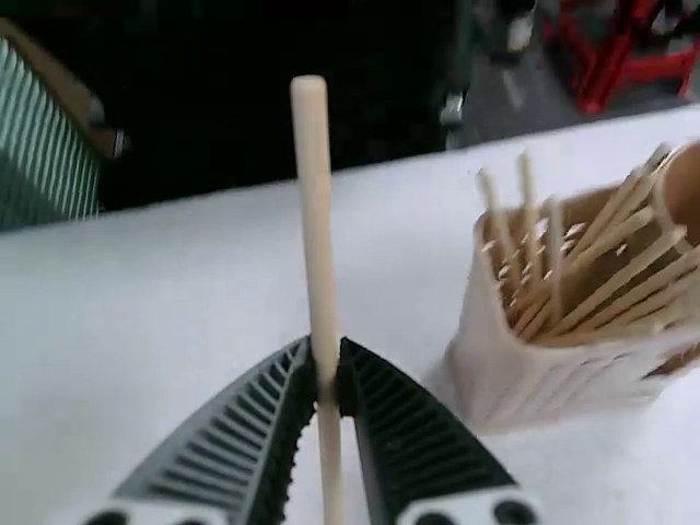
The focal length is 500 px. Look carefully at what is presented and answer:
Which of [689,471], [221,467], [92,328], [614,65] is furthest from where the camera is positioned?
[614,65]

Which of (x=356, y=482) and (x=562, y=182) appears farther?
(x=562, y=182)

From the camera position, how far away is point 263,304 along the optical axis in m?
0.395

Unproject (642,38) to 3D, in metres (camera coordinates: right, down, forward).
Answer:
(0.823, -0.591, 1.347)

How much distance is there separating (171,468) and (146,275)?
1.186 ft

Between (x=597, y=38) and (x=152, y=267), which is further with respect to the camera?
(x=597, y=38)

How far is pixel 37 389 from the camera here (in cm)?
38.2

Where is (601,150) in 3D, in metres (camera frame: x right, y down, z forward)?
(0.236, -0.096, 0.451)

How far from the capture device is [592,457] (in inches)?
12.31

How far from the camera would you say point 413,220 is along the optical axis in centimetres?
41.6

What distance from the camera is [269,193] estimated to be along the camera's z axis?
446 mm

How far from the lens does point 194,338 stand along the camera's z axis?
388mm

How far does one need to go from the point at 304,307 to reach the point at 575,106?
1.370 meters

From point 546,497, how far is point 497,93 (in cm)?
139.0

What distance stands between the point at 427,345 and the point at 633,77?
1.381 metres

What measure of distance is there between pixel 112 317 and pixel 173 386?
0.281ft

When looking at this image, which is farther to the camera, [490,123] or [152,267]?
[490,123]

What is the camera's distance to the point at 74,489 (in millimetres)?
342

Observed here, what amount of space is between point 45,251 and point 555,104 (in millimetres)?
1427

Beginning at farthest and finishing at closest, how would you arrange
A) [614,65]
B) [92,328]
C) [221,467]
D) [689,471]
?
[614,65] > [92,328] > [689,471] > [221,467]

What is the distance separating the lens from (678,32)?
52.78 inches

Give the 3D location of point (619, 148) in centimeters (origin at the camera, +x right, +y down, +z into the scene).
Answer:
(25.3, -9.8, 45.1)

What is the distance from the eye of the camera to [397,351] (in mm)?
362
